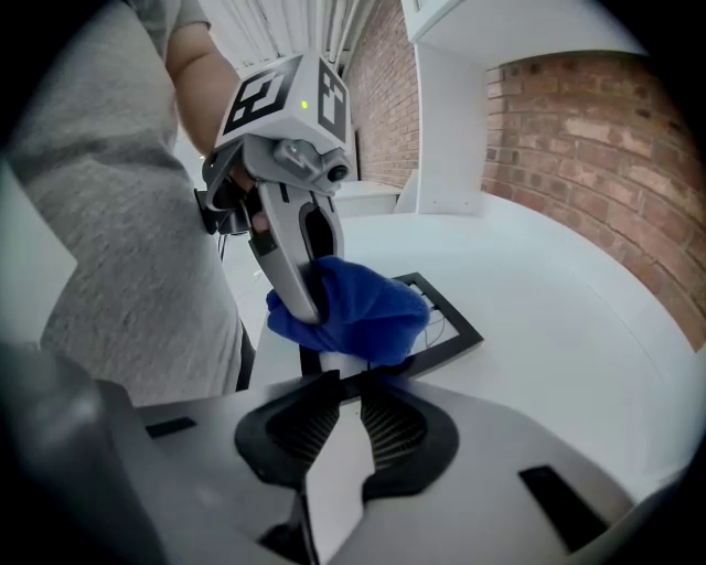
What's the camera's distance to the spot at pixel (245, 267) (mm)? No need to be exact. Just the number. -> 1933
how far is it the spot at pixel (285, 174) to the spot at pixel (256, 161)
In mm, please. No need to be exact. Just the number. -> 24
The spot at pixel (245, 267) from the spot at pixel (253, 182), distance (mm)? No need to be exact. Just the number. -> 2255
Is it the case that the spot at pixel (331, 146) is closer to the camera than the spot at pixel (388, 251)? Reply YES or NO. -> YES
From where this photo was taken, how far away is the spot at pixel (275, 272) (mm)? No need to be exact. Just the number. -> 117
the depth at the spot at pixel (256, 161) (mm)? No need to be exact. Just the number. -> 89
